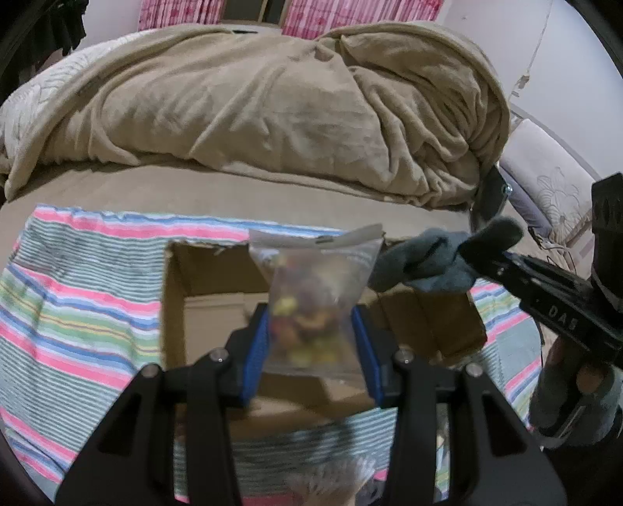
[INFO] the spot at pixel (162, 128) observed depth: 28 cm
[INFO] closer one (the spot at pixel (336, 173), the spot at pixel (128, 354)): the spot at pixel (128, 354)
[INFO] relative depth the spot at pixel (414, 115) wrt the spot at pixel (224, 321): 17 cm
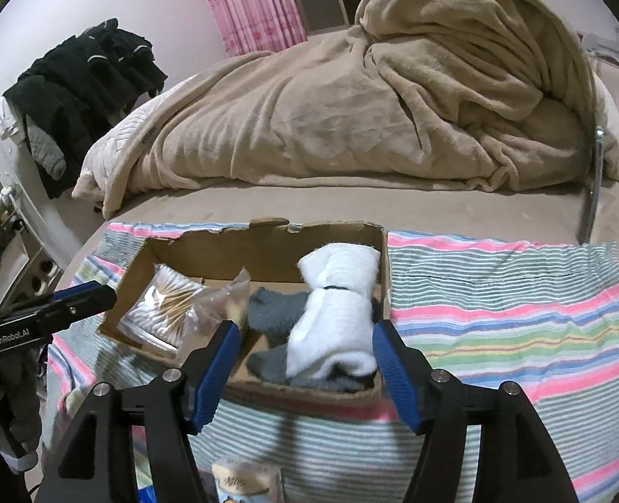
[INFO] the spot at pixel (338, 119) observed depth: 35 cm
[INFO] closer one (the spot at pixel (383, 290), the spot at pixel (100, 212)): the spot at pixel (383, 290)
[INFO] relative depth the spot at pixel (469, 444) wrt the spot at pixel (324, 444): -3 cm
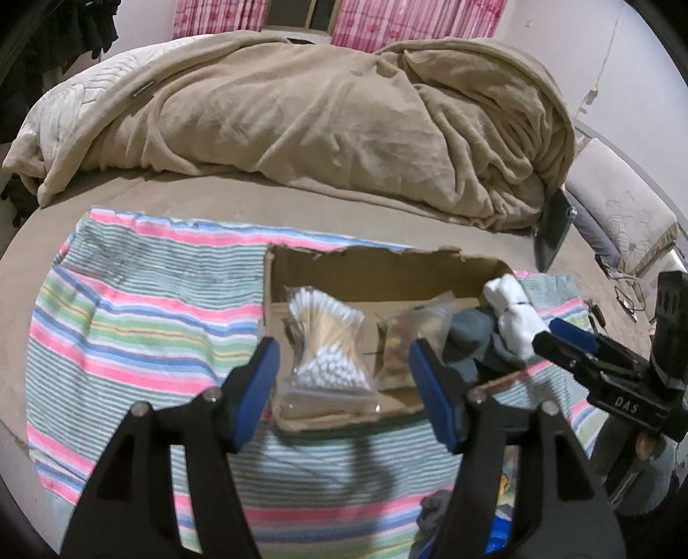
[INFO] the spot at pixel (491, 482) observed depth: 4 cm
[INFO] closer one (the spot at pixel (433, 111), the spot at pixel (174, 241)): the spot at pixel (174, 241)
